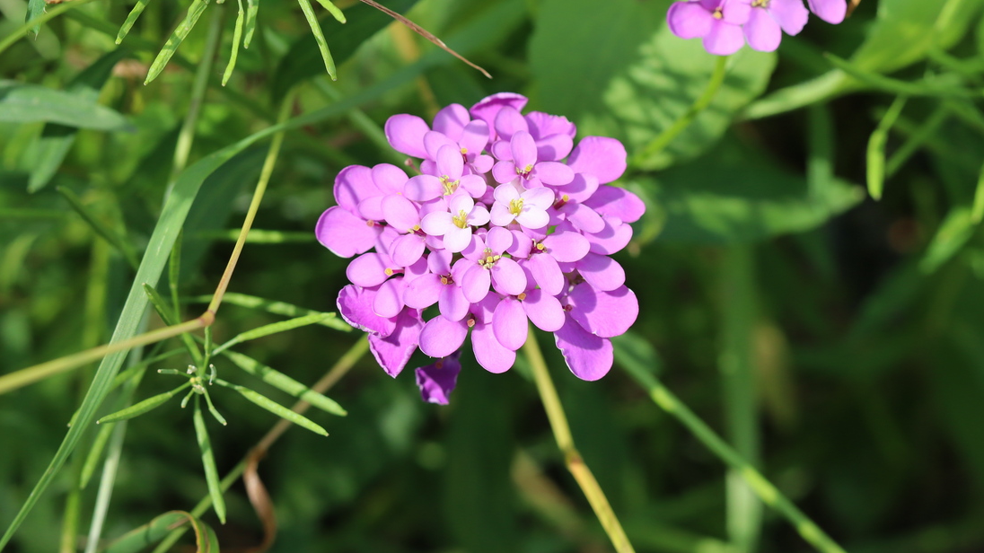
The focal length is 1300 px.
<question>Am I right that the purple flower cluster seen at (484,241) is wider than 5cm?
(1) Yes (2) No</question>
<answer>(2) No</answer>
<question>Along its longest axis, how long is the narrow green leaf seen at (278,329) (centimetres)?</question>
<answer>1.7cm.</answer>
<question>From this vantage point, how far off is the flower stem seen at (593,487)?
(1) 83.4cm (2) 39.3cm (3) 18.6cm</question>
<answer>(3) 18.6cm</answer>
<question>how far is it the narrow green leaf seen at (278,329) to the purple flower cluster seen at (484,241)
(1) 2.2cm (2) 3.4cm (3) 5.2cm (4) 1.4cm</question>
<answer>(2) 3.4cm</answer>
